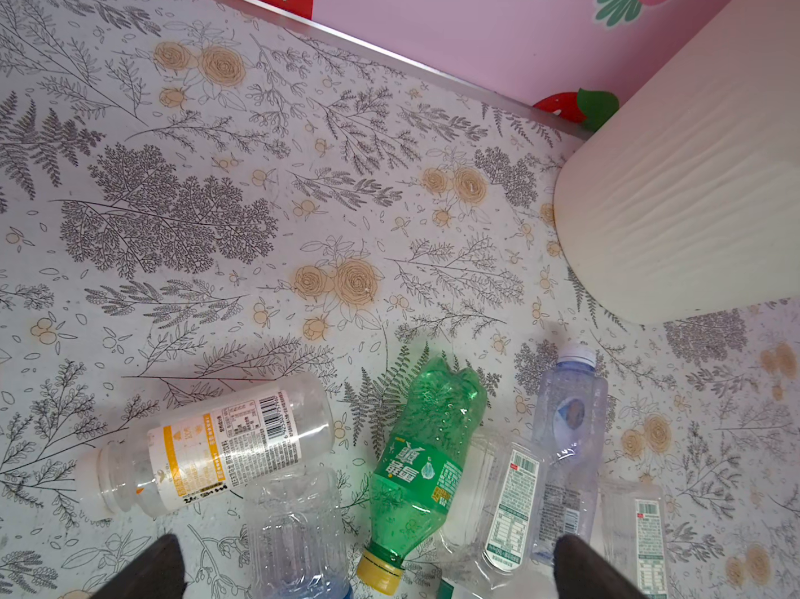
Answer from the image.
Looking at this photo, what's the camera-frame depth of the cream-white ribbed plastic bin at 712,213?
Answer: 29.5 centimetres
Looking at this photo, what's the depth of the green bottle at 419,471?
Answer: 26.3 centimetres
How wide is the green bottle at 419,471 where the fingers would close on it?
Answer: 5.6 centimetres
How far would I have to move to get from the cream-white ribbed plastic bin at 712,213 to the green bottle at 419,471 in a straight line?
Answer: 29.5 centimetres
